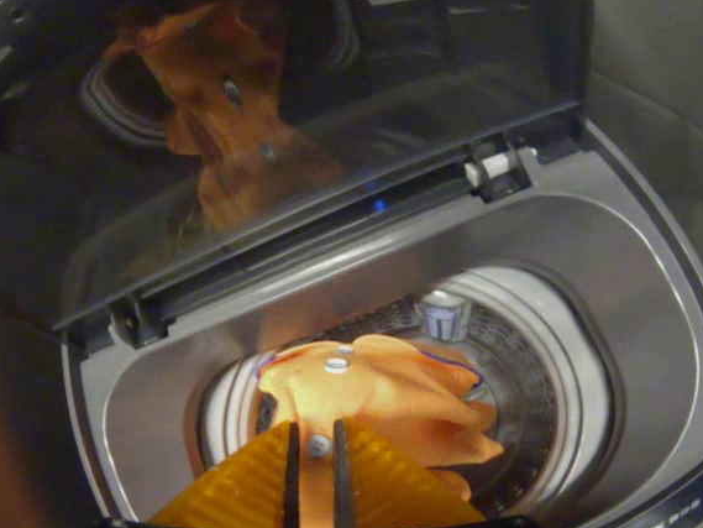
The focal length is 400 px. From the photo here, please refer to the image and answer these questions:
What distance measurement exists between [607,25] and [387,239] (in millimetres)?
475

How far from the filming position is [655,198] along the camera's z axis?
0.506 ft

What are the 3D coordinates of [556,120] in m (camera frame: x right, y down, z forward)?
(0.124, -0.097, 0.200)

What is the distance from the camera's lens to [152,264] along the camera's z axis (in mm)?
204

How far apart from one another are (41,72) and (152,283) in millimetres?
142

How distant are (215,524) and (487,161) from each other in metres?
0.199

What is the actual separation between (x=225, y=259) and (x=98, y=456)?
161mm

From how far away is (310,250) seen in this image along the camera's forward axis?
191mm

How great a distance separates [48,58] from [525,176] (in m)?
0.221

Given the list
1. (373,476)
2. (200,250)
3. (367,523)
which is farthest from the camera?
(200,250)

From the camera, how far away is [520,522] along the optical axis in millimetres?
67

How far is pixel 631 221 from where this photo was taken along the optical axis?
0.534 ft

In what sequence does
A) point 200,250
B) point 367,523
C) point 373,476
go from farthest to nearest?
1. point 200,250
2. point 373,476
3. point 367,523

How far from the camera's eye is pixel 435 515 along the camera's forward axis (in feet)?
0.272

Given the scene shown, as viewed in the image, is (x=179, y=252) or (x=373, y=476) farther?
(x=179, y=252)

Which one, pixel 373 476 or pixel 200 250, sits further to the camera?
pixel 200 250

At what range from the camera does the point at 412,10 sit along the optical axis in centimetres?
13.6

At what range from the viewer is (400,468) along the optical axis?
0.361ft

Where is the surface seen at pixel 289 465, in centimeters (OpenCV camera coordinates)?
(-1.9, 7.4, 11.1)

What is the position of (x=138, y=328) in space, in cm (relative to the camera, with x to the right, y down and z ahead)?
(-11.5, 4.0, 19.2)

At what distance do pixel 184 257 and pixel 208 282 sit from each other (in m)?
0.022

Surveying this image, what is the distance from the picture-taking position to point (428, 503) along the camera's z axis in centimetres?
8.9
